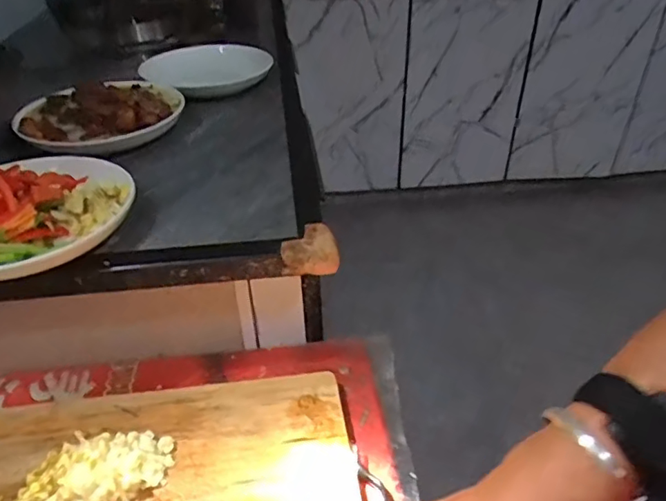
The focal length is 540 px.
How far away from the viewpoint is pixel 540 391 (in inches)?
60.49

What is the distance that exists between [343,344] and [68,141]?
392 millimetres

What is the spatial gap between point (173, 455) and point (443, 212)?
1654mm

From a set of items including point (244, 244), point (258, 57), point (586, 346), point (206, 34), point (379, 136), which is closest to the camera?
point (244, 244)

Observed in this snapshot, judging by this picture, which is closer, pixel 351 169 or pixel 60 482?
pixel 60 482

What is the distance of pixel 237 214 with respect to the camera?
0.532 m

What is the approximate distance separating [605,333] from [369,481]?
130.0 centimetres

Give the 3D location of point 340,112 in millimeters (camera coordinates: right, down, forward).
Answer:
(26, -488, 1911)

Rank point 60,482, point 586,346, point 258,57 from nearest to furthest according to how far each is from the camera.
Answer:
point 60,482 < point 258,57 < point 586,346

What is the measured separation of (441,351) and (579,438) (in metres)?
1.408

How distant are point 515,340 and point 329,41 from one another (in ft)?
3.501

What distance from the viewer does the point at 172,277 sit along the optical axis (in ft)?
1.553

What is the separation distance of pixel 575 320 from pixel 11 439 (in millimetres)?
1432

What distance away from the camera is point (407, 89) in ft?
5.993

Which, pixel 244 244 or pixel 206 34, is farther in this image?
pixel 206 34

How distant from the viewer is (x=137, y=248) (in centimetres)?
48.6

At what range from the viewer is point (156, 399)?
49.5 centimetres

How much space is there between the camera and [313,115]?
1.934 m

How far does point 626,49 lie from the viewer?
2.219 m

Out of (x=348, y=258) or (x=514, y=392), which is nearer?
(x=514, y=392)

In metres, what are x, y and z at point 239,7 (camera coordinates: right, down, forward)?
(-0.211, -0.546, 1.218)

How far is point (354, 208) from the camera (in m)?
1.966

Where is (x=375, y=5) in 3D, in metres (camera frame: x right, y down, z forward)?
(0.122, -0.701, 1.546)
